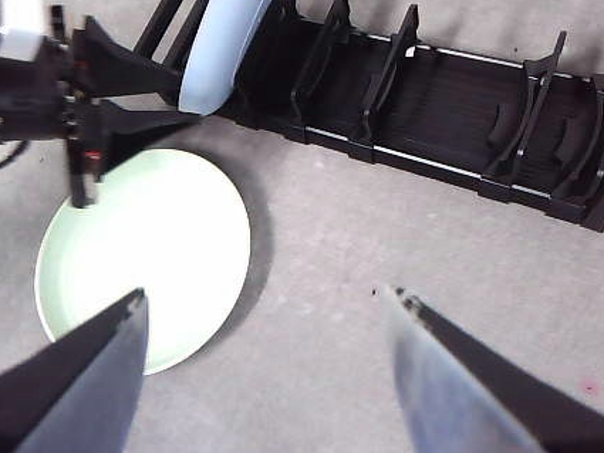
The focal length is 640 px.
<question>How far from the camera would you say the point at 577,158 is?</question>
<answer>48.2 centimeters</answer>
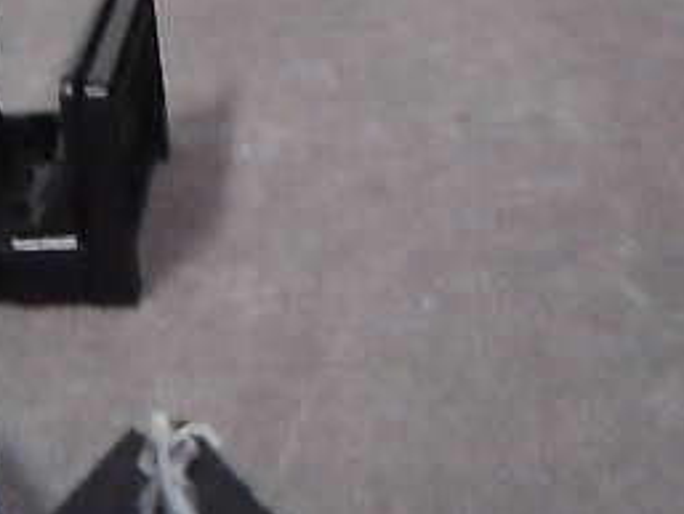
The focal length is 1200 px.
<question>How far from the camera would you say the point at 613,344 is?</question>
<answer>37.7 centimeters</answer>
